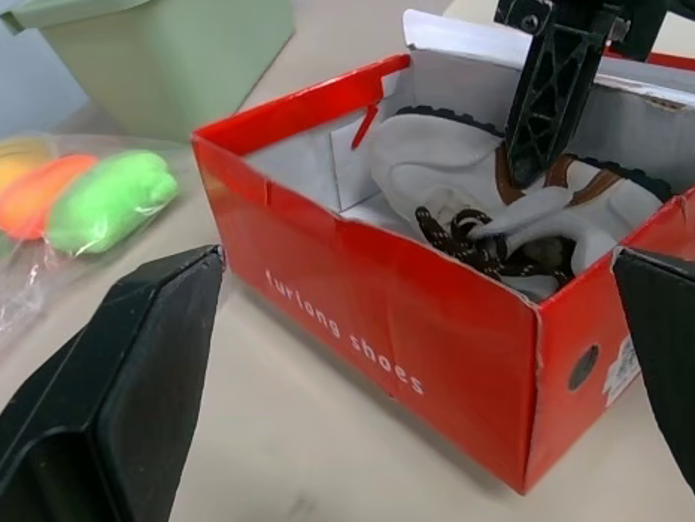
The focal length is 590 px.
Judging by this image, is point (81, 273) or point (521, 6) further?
point (81, 273)

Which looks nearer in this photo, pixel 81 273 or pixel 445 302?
pixel 445 302

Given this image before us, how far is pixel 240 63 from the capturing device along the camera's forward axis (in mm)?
515

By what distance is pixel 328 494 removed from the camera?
235mm

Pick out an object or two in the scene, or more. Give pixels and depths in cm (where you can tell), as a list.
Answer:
- white label (621, 358)
- cream shoe (491, 199): 25.3 cm

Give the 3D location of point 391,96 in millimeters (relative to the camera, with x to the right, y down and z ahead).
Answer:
(24, -92, 323)

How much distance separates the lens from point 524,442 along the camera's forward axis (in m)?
0.175

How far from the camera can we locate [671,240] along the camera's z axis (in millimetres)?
172

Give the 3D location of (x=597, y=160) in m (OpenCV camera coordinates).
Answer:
(0.114, -0.046, 0.262)

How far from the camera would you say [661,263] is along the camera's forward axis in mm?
88

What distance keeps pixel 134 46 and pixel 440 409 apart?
14.32 inches

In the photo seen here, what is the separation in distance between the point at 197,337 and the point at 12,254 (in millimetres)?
387

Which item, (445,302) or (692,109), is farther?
(692,109)

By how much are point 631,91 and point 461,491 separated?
7.02 inches

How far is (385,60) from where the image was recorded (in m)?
0.315

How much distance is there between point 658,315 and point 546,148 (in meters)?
0.159

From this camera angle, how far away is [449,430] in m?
0.209

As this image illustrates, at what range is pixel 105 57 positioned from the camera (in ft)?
1.469
